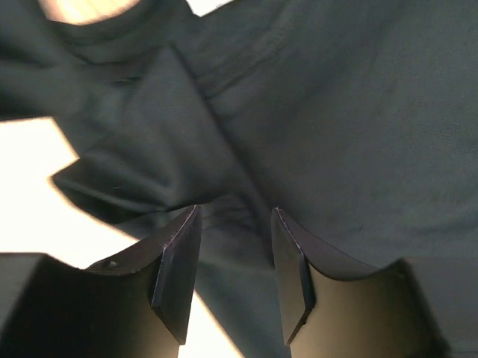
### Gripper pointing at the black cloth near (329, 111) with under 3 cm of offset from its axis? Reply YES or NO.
NO

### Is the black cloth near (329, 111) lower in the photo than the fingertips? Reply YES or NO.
NO

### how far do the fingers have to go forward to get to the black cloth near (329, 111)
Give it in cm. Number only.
6.7

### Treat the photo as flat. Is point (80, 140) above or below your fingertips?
above

